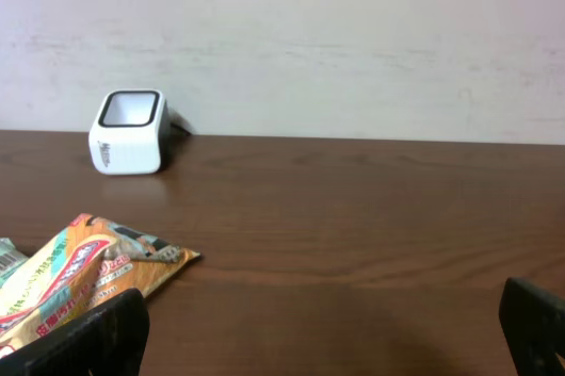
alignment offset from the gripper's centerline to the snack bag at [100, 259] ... Left 18 cm and down 10 cm
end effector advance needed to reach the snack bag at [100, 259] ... 16 cm
